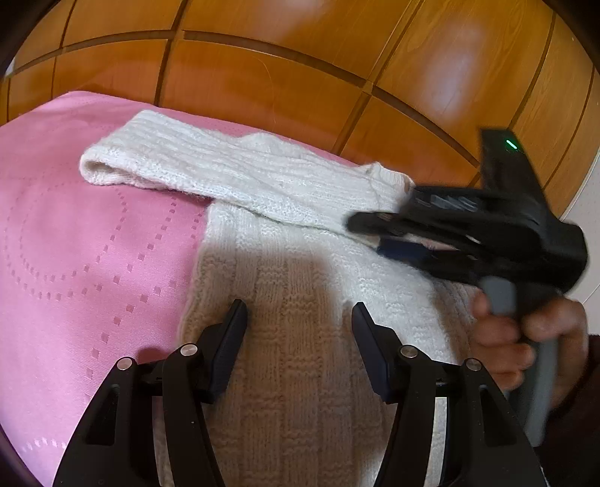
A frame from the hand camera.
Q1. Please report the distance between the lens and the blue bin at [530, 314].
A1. Blue bin not visible

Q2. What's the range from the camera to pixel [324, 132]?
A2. 41.9 cm

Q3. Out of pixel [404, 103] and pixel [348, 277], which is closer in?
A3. Pixel [348, 277]

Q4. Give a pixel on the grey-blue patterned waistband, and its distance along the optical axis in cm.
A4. Grey-blue patterned waistband not visible

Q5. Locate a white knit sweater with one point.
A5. [300, 374]

